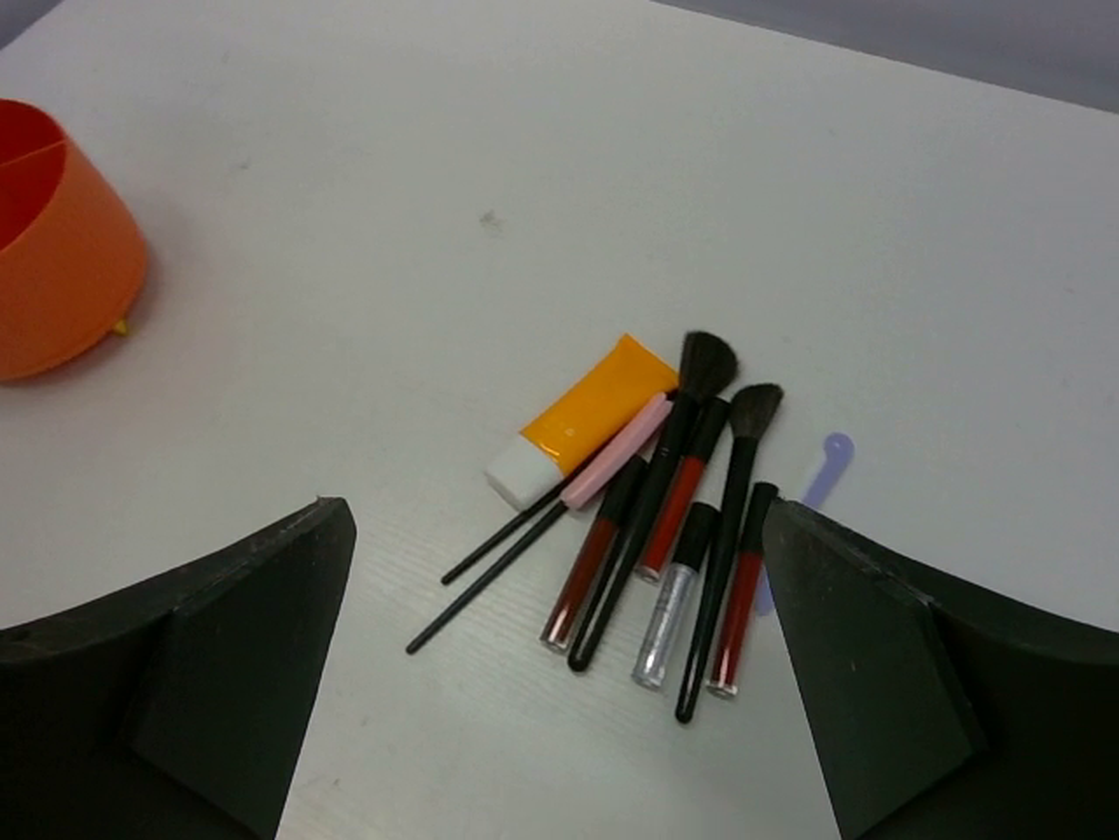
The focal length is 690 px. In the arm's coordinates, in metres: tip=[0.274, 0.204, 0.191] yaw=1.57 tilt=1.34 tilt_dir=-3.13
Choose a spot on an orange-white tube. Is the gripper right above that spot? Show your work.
Orange-white tube: at (604, 401)
Where the gripper would land: (583, 652)
Offset right in the picture ≈ 0.013 m
Offset up in the picture ≈ 0.127 m
Picture right, in the arm's axes = (cos(yaw), sin(yaw)) = (cos(1.57), sin(1.57)) = (0.001, 1.000)
Picture up, in the arm's axes = (-sin(yaw), cos(yaw)) = (-1.000, 0.001)
Move = offset right × picture right + offset up × picture up = 0.013 × (0.001, 1.000) + 0.127 × (-1.000, 0.001) = (-0.127, 0.013) m
New position = tip + move = (0.274, 0.204) + (-0.127, 0.013) = (0.147, 0.217) m
Length of the move = √((-0.127)² + 0.013²) = 0.128 m
Lined up (within 0.02 m)? 0.128 ≥ 0.02, so no
